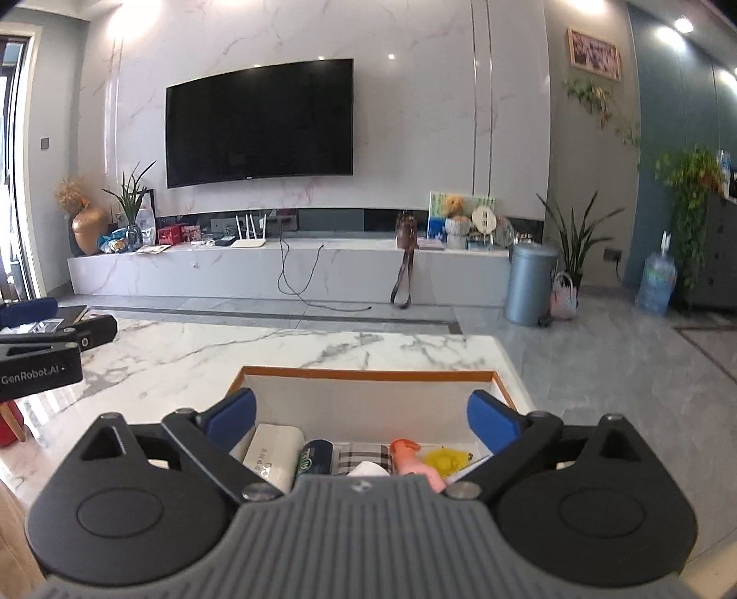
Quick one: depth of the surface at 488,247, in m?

1.85 metres

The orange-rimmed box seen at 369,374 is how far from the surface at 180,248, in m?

2.01 metres

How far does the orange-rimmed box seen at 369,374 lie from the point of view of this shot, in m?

0.38 metres

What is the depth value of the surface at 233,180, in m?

1.96 metres

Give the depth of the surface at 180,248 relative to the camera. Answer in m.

1.96 metres

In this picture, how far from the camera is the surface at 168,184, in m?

1.89 metres

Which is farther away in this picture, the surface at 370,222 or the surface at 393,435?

The surface at 370,222

